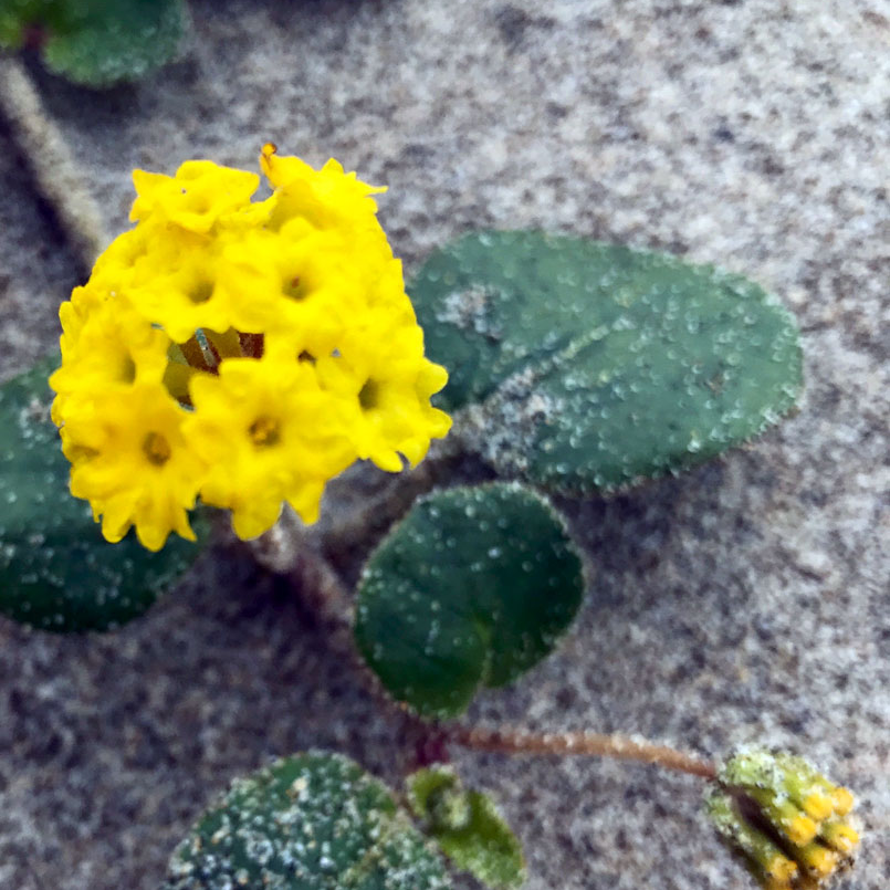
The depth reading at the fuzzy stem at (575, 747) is 6 inches.
